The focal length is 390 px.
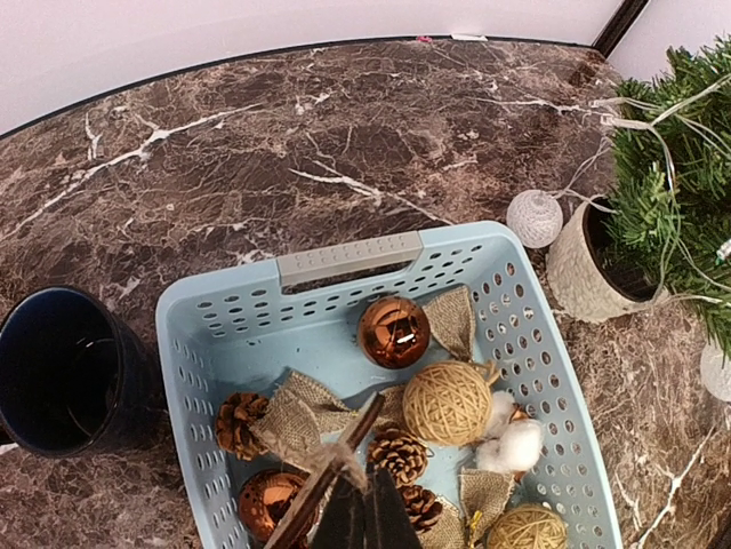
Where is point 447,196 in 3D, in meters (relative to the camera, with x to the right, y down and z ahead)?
(0.081, -0.070, 0.337)

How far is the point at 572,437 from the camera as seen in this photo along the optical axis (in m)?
0.194

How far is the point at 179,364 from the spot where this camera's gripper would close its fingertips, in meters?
0.124

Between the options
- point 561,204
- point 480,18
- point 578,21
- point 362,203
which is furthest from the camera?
point 578,21

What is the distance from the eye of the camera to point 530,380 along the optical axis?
0.227 meters

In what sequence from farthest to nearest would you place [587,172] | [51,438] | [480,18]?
1. [480,18]
2. [587,172]
3. [51,438]

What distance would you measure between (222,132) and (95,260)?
0.158 m

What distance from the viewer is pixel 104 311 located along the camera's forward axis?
16.6 centimetres

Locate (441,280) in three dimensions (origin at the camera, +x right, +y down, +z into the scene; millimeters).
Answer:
(60, 3, 270)

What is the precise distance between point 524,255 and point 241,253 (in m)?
0.196

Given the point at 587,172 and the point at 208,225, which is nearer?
the point at 208,225

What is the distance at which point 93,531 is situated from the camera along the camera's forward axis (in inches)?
7.22

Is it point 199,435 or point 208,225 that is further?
point 208,225

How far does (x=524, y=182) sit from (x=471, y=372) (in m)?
0.231

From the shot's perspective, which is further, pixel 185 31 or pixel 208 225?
pixel 185 31

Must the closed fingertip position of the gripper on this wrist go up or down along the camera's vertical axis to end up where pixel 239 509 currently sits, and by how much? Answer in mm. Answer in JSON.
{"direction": "down", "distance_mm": 75}

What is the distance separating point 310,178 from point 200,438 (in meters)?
0.221

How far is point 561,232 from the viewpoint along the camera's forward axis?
305 mm

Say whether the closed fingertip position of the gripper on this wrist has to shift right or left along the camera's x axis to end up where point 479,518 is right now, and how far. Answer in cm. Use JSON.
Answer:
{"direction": "right", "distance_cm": 7.5}

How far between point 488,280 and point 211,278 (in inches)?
6.92

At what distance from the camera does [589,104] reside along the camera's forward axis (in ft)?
1.516

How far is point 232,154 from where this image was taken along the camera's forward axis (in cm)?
31.7

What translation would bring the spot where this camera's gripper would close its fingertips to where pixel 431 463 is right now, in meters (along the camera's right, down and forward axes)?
(0.049, 0.073, 0.149)

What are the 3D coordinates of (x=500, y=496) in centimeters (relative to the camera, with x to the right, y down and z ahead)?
(9.2, 14.0, 21.0)

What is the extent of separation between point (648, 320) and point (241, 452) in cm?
39.2

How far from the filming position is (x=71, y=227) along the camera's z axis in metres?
0.265

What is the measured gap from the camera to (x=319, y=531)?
0.063m
